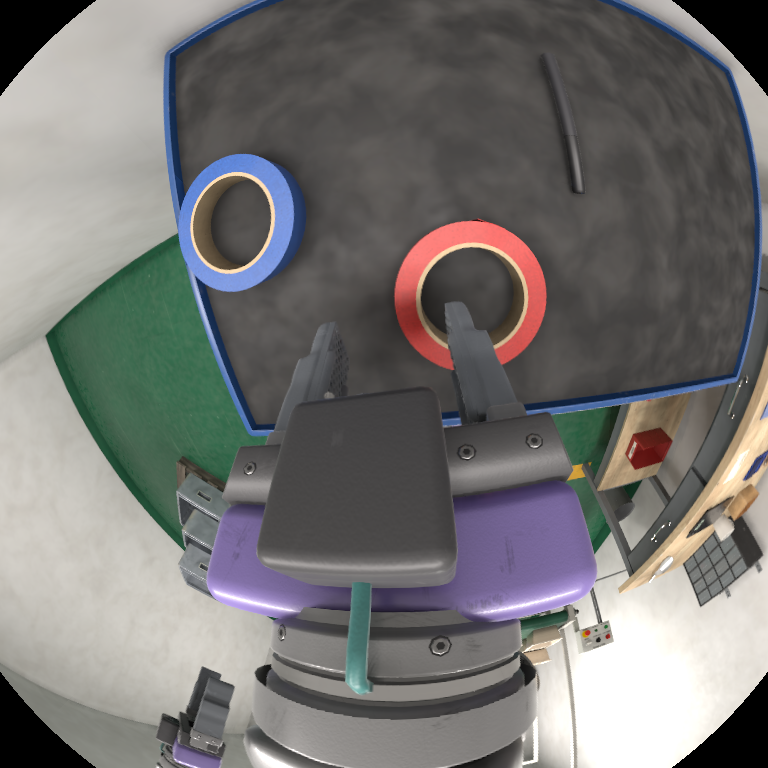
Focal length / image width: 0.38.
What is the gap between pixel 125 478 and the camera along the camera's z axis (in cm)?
223.4

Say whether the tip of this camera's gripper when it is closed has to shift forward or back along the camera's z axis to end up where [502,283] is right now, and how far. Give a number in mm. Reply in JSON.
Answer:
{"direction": "forward", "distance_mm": 49}

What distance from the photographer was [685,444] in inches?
39.42

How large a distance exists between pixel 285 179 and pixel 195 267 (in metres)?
0.106

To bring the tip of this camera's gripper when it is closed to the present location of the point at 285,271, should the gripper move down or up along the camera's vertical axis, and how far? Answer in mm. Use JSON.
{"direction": "up", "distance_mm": 65}

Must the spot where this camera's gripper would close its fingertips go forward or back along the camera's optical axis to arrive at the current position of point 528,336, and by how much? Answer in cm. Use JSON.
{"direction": "forward", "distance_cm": 4.2}

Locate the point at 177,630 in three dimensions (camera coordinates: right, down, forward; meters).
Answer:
(-2.761, 3.296, 2.126)

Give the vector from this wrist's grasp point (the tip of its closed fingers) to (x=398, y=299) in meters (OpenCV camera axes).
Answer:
(0.005, -0.031, 0.040)

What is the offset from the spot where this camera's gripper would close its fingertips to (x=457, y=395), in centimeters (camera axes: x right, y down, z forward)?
(2.7, 3.3, -3.0)

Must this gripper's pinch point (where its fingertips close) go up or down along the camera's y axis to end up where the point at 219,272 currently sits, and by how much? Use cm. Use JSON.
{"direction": "up", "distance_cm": 6.2}

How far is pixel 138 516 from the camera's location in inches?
89.92

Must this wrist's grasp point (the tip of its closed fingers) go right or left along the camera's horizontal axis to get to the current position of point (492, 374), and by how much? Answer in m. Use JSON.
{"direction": "right", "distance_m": 0.033}

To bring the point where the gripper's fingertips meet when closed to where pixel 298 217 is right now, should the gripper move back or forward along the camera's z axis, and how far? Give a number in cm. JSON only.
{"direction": "forward", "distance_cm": 2.4}

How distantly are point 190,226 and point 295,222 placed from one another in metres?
0.097

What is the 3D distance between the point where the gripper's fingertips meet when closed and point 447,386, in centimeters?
11.5

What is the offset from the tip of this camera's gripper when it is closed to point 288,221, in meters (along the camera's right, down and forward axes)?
(-0.073, -0.086, 0.018)

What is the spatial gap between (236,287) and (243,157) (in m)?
0.104

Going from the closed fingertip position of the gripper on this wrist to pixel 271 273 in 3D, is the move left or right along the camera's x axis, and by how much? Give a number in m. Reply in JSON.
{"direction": "left", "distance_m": 0.090}

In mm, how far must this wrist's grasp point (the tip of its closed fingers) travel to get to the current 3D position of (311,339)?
113

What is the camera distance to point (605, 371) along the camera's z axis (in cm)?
22.8
